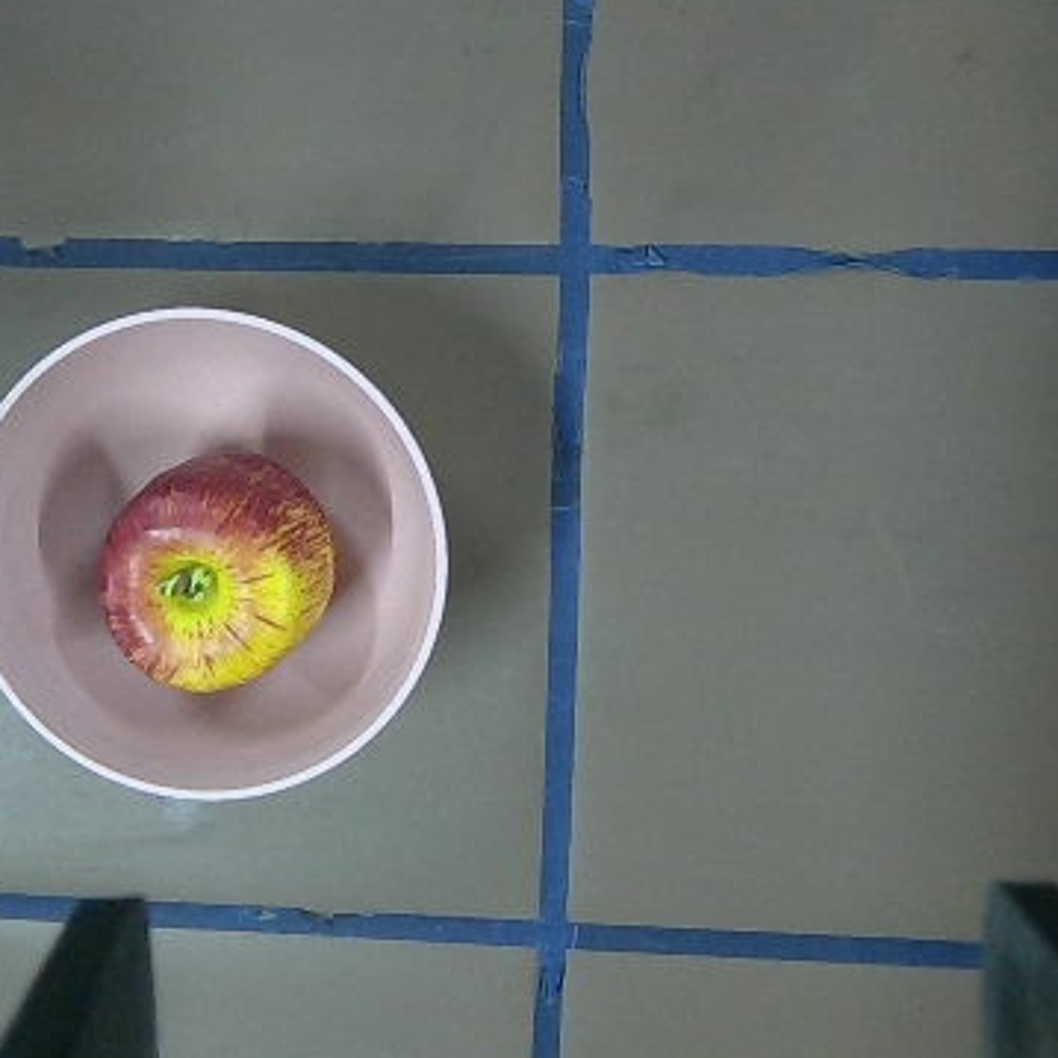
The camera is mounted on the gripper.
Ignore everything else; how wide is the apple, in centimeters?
7.3cm

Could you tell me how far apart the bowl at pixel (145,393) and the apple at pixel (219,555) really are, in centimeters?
8.5cm

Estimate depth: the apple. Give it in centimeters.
40.0cm

